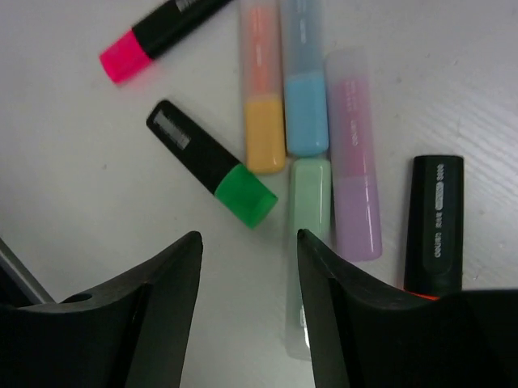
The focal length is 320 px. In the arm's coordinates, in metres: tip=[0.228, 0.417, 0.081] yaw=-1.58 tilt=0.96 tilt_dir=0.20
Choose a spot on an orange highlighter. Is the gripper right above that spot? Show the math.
Orange highlighter: pixel (260, 14)
Going straight down, the gripper lands at: (277, 231)
Gap right in the picture ≈ -0.004 m
Gap up in the picture ≈ 0.130 m
Picture right, in the arm's axes = (cos(yaw), sin(yaw)) = (cos(-1.58), sin(-1.58)) = (-0.009, -1.000)
Picture up, in the arm's axes = (-sin(yaw), cos(yaw)) = (1.000, -0.009)
Move = gap right · picture right + gap up · picture up = -0.004 · (-0.009, -1.000) + 0.130 · (1.000, -0.009) = (0.130, 0.003) m
Goal = tip + move = (0.228, 0.417) + (0.130, 0.003) = (0.358, 0.420) m
Length of the move = √(0.130² + 0.003²) = 0.130 m
Lined up (within 0.02 m)? 0.130 ≥ 0.02, so no
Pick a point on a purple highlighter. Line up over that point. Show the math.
Purple highlighter: pixel (354, 186)
Going straight down, the gripper lands at: (277, 231)
Gap right in the picture ≈ 0.047 m
Gap up in the picture ≈ 0.025 m
Picture right, in the arm's axes = (cos(yaw), sin(yaw)) = (cos(-1.58), sin(-1.58)) = (-0.009, -1.000)
Picture up, in the arm's axes = (-sin(yaw), cos(yaw)) = (1.000, -0.009)
Move = gap right · picture right + gap up · picture up = 0.047 · (-0.009, -1.000) + 0.025 · (1.000, -0.009) = (0.025, -0.047) m
Goal = tip + move = (0.228, 0.417) + (0.025, -0.047) = (0.253, 0.370) m
Length of the move = √(0.025² + (-0.047)²) = 0.053 m
Lined up before the move (within 0.02 m)? 0.053 ≥ 0.02, so no
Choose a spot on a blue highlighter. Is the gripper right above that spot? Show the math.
Blue highlighter: pixel (301, 15)
Going straight down, the gripper lands at: (277, 231)
Gap right in the picture ≈ 0.021 m
Gap up in the picture ≈ 0.124 m
Picture right, in the arm's axes = (cos(yaw), sin(yaw)) = (cos(-1.58), sin(-1.58)) = (-0.009, -1.000)
Picture up, in the arm's axes = (-sin(yaw), cos(yaw)) = (1.000, -0.009)
Move = gap right · picture right + gap up · picture up = 0.021 · (-0.009, -1.000) + 0.124 · (1.000, -0.009) = (0.124, -0.022) m
Goal = tip + move = (0.228, 0.417) + (0.124, -0.022) = (0.352, 0.395) m
Length of the move = √(0.124² + (-0.022)²) = 0.126 m
Lined up (within 0.02 m)? 0.126 ≥ 0.02, so no
